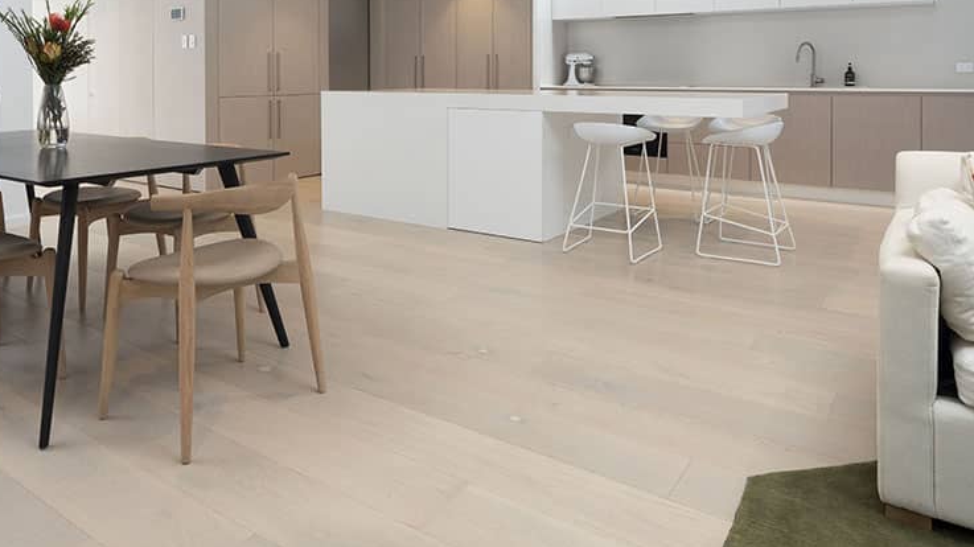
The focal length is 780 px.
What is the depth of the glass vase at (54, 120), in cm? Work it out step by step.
Opposite edges: (53, 84), (52, 148)
Actual size ≈ 24.9 cm
Size in the image = √((53 - 52)² + (148 - 84)²) = 64 px
Depth = focal length · actual size / size in the image = 780 · 24.9 / 64 = 303.5 cm
